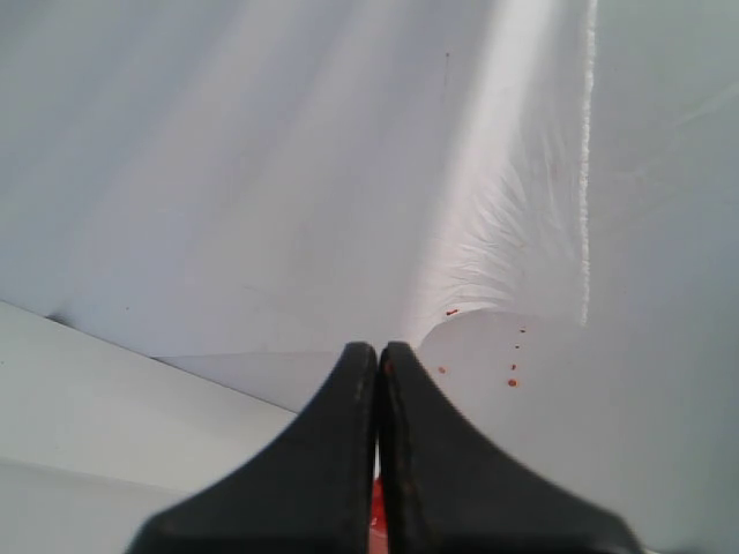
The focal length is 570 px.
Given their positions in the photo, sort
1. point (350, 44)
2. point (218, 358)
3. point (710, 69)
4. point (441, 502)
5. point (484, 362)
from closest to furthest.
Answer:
point (441, 502) → point (710, 69) → point (350, 44) → point (484, 362) → point (218, 358)

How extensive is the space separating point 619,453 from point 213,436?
468 mm

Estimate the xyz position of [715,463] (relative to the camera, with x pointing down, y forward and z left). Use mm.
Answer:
(222, 609, -367)

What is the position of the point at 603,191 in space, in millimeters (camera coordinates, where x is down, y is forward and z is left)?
(-62, 564, -231)

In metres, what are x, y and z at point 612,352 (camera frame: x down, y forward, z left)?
(0.105, 0.612, -0.260)

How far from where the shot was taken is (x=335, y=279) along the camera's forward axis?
2.247 feet

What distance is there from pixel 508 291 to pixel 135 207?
0.49 meters

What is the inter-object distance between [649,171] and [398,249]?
261mm

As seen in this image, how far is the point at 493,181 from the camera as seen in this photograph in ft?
1.89

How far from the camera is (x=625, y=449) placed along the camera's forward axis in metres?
0.64

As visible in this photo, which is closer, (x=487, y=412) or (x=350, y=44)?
(x=350, y=44)

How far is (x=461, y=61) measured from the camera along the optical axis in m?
0.54

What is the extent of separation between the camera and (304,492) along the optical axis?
63mm

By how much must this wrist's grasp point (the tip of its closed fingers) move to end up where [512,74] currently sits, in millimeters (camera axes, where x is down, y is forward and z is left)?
(-204, 423, -134)

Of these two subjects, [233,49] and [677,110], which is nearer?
[677,110]

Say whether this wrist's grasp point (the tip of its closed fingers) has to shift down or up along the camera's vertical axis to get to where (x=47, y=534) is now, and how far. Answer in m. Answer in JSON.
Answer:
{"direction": "down", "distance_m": 0.211}

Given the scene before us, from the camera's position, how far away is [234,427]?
707mm

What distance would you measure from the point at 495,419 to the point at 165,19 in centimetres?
60.8

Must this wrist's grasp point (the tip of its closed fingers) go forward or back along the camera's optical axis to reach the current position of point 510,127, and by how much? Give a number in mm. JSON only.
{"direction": "forward", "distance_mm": 442}

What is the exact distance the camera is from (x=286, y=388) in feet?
2.50

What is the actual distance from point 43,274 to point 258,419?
398mm

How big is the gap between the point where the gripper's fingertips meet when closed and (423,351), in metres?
0.58

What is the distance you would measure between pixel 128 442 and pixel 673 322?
23.49 inches

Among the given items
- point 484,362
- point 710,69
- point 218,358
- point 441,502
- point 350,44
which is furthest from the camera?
point 218,358

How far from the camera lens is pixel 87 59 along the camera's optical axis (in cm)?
71.1

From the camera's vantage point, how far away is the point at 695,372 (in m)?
0.59

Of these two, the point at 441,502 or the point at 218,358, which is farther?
the point at 218,358
